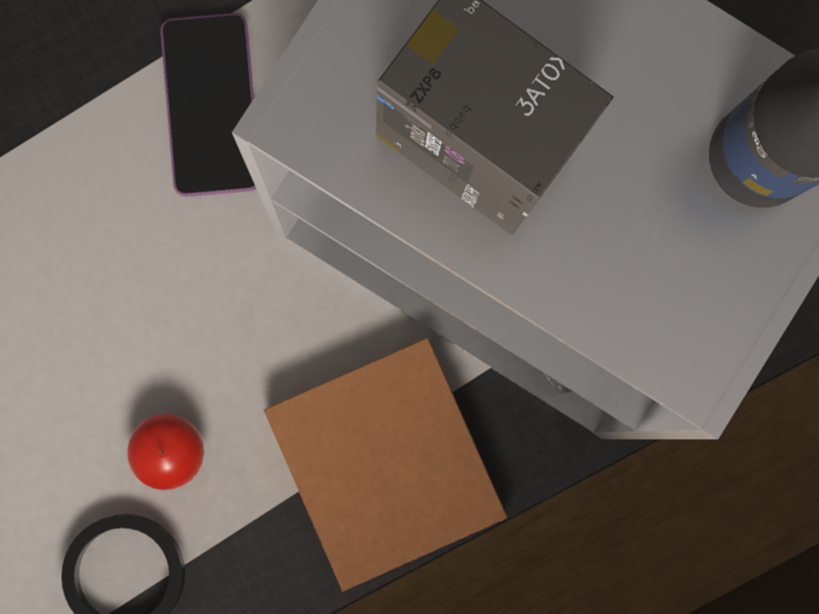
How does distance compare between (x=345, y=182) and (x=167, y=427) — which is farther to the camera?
(x=167, y=427)

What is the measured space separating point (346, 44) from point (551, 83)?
0.190 m

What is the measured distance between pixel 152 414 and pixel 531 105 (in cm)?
69.7

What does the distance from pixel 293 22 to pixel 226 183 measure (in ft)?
0.488

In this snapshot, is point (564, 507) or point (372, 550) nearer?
point (372, 550)

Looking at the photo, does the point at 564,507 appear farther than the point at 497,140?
Yes

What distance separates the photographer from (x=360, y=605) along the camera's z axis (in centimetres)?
211.9

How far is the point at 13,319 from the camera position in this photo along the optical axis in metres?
1.451

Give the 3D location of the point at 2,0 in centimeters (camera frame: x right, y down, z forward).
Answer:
(-34.1, -25.7, 147.1)

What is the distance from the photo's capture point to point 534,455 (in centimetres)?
145.4

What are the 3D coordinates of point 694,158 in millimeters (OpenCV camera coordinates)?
(160, -84, 987)

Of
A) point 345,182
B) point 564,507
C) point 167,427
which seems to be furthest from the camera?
point 564,507

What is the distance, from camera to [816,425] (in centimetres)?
214.9

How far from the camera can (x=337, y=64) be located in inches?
38.83

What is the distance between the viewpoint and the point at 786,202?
38.84 inches

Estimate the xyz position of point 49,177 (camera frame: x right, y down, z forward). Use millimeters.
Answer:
(-300, -107, 1460)

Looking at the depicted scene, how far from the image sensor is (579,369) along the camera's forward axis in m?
1.213

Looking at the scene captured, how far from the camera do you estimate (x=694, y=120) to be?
38.93 inches

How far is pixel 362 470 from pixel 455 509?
0.081 m

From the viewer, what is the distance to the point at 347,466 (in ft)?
4.617

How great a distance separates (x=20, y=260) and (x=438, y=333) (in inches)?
13.83

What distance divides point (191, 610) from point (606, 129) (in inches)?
25.14

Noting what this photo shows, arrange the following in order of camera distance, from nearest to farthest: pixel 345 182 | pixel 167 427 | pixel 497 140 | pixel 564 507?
1. pixel 497 140
2. pixel 345 182
3. pixel 167 427
4. pixel 564 507
